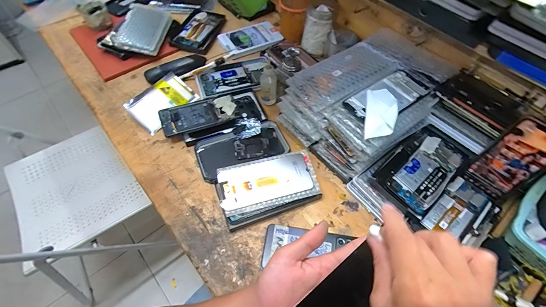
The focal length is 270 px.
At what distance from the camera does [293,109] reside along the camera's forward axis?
510 mm

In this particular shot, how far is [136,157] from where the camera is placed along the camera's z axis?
0.510 m

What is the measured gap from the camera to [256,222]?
1.478ft

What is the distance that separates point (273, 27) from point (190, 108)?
0.356 meters

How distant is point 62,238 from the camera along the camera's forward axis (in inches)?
26.77

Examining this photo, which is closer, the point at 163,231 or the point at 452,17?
the point at 452,17

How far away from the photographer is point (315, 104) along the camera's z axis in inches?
17.87

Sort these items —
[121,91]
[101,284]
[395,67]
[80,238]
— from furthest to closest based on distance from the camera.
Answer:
[101,284] → [80,238] → [121,91] → [395,67]

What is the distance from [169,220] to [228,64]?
391 millimetres

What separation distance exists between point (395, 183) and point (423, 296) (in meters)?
0.278

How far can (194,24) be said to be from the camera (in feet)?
2.366

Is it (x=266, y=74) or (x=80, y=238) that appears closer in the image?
(x=266, y=74)

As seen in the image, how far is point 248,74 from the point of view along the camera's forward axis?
0.638 meters

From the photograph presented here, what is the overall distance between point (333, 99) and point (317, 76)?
0.055 meters

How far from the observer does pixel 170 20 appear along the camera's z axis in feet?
2.358

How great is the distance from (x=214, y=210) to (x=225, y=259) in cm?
8.5

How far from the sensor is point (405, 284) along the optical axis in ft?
0.664

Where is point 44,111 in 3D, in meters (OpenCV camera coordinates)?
(-1.184, -0.218, 1.382)

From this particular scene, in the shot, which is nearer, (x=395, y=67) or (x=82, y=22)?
(x=395, y=67)

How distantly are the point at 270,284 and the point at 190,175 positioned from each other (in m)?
0.270

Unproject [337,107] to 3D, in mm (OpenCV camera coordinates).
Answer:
(109, -78, 453)

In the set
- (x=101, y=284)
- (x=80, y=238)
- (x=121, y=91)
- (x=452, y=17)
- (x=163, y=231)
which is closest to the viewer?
(x=452, y=17)

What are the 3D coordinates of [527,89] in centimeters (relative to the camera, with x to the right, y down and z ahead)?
(42.4, -10.6, 44.6)
